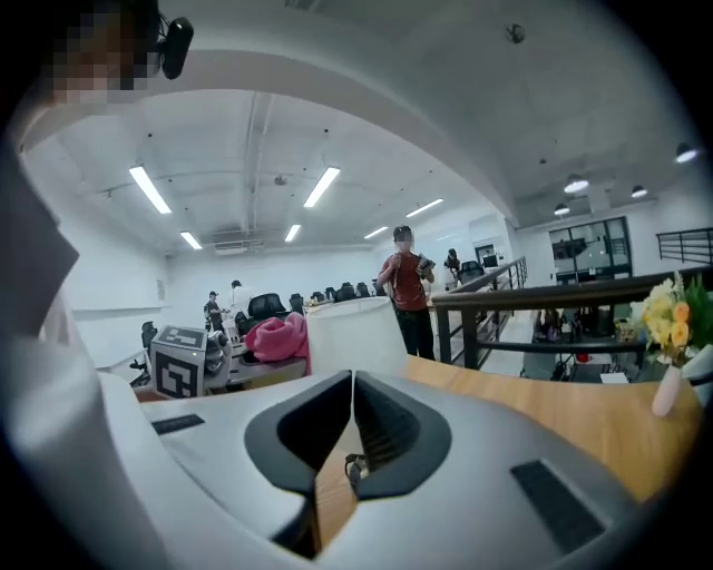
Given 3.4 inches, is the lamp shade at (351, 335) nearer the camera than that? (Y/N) N
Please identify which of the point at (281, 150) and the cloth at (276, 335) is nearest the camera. The cloth at (276, 335)
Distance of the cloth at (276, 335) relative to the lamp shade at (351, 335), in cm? 9.2 centimetres
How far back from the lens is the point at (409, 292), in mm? 1616 millimetres
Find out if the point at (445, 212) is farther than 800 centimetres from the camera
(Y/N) N
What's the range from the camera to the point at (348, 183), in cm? 353.6 centimetres
